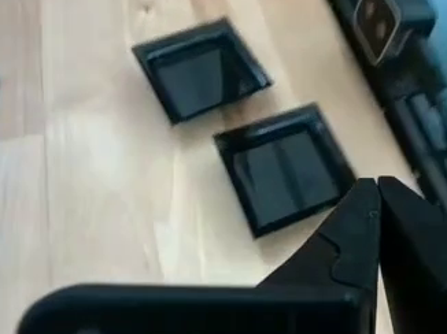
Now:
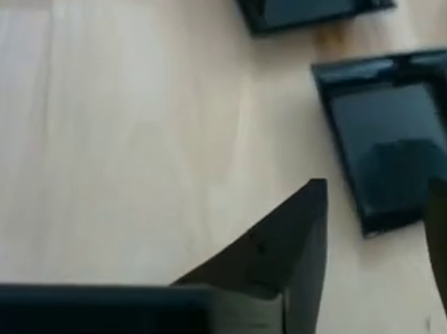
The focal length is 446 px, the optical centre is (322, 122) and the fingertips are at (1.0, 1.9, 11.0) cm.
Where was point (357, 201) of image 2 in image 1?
[250, 219]
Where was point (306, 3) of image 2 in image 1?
[213, 93]
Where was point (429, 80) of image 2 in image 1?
[305, 128]
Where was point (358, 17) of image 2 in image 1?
[251, 95]
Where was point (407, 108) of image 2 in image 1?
[290, 151]
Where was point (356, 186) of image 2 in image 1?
[254, 208]
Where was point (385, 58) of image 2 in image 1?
[269, 119]
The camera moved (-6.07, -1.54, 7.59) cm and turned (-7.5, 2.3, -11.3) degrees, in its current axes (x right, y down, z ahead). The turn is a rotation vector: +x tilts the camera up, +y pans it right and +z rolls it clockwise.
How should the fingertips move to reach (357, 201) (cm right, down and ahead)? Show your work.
Same point in image 1: (250, 219)
Lens distortion: small
Without the rotation = (250, 219) rotated by (7.5, -2.3, 11.3) degrees = (221, 143)
Parallax in x = 221 - 357 = -136 px
Pixels from centre = 221 - 322 = -101 px
Depth = (focal length * move right - pixels from centre * move ahead) / parallax = (446 * (-6.07) - (-101) * 7.59) / (-136) = (-2707.22 - (-766.59)) / (-136) = -1940.63 / (-136) = 14.3 cm
Right of the camera = (x - centre x) * depth / focal length = (357 - 322) * 14.3 / 446 = 1.1 cm
Down from the camera = (y - centre y) * depth / focal length = (201 - 122) * 14.3 / 446 = 2.5 cm
Offset = (right, down, depth) - fingertips = (1.1, 2.5, 14.3) - (1.0, 1.9, 11.0) = (0.1, 0.6, 3.3) cm
Between the fingers? no
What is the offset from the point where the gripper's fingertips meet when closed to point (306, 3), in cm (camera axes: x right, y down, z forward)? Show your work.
Same point in image 1: (213, 93)
Lens distortion: small
Without the rotation = (213, 93) rotated by (7.5, -2.3, 11.3) degrees = (205, 10)
Parallax in x = 205 - 306 = -101 px
Pixels from centre = 205 - 322 = -117 px
Depth = (focal length * move right - pixels from centre * move ahead) / parallax = (446 * (-6.07) - (-117) * 7.59) / (-101) = (-2707.22 - (-888.03)) / (-101) = -1819.19 / (-101) = 18.0 cm
Right of the camera = (x - centre x) * depth / focal length = (306 - 322) * 18.0 / 446 = -0.6 cm
Down from the camera = (y - centre y) * depth / focal length = (3 - 122) * 18.0 / 446 = -4.8 cm
Offset = (right, down, depth) - fingertips = (-0.6, -4.8, 18.0) - (1.0, 1.9, 11.0) = (-1.6, -6.7, 7.0) cm
Between the fingers? no
